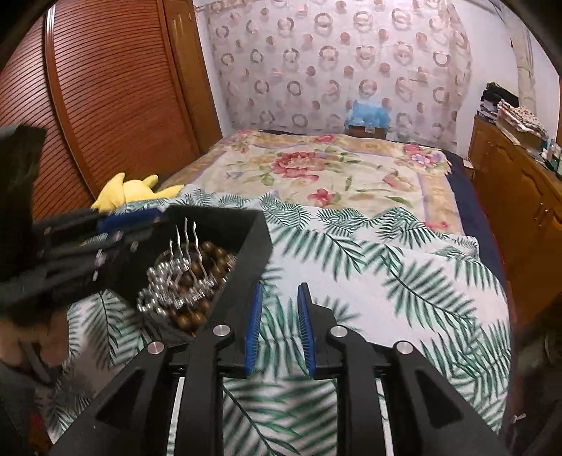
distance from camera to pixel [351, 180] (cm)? 83.7 cm
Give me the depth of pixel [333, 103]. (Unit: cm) 158.0 cm
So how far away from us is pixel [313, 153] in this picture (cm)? 105.6 cm
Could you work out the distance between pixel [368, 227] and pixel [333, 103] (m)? 1.576 m
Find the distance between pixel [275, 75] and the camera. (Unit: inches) 60.9 in
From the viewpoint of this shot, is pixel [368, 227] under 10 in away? Nope
